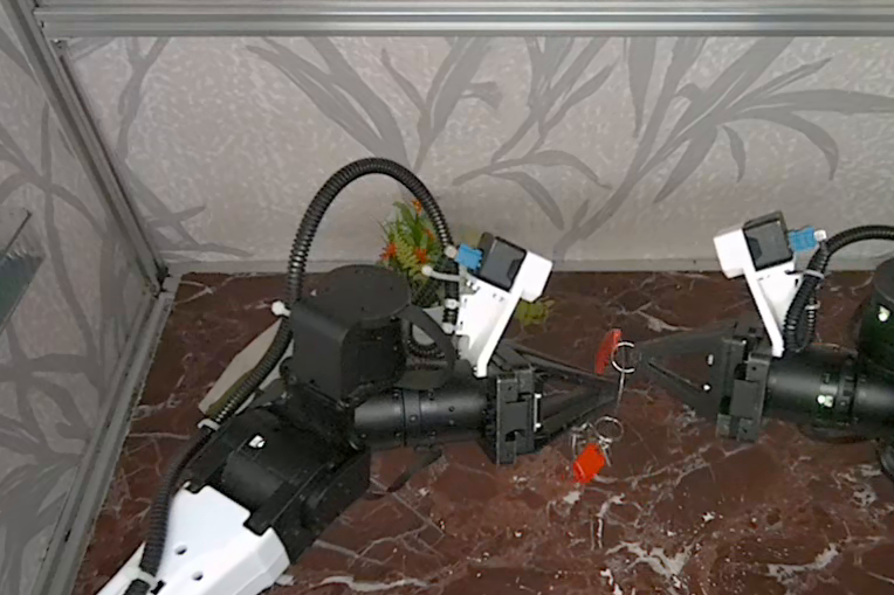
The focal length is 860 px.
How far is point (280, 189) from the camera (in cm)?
118.5
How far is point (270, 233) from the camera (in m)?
1.240
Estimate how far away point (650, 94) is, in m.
1.076
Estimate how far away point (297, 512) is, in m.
0.494
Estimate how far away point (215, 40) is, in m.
1.008
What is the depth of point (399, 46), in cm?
102.4
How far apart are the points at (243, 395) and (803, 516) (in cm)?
68.9
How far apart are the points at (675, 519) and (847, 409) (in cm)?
43.6
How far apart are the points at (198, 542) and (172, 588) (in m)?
0.026
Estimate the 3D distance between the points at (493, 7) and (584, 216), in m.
0.347
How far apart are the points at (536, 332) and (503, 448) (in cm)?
61.3
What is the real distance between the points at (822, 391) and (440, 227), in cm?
27.9
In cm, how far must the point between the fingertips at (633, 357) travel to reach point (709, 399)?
6.6
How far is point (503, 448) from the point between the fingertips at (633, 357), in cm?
13.6
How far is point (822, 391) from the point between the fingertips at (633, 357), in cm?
13.6
